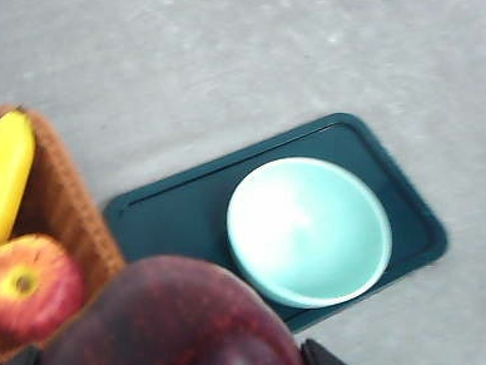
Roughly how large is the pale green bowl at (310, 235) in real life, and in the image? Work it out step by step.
Actual size ≈ 12.2 cm
Edge pixels: (231, 250), (384, 212)
Apparent size = √((384 − 231)² + (250 − 212)²) = 158 px
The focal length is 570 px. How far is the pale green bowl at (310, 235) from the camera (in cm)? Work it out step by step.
Distance = focal length × actual size ÷ apparent size = 570 × 12.2 ÷ 158 = 44.0 cm
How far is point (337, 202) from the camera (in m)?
0.464
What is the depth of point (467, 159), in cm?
54.3
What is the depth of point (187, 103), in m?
0.538
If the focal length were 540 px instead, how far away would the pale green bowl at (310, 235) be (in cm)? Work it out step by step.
Distance = focal length × actual size ÷ apparent size = 540 × 12.2 ÷ 158 = 41.7 cm
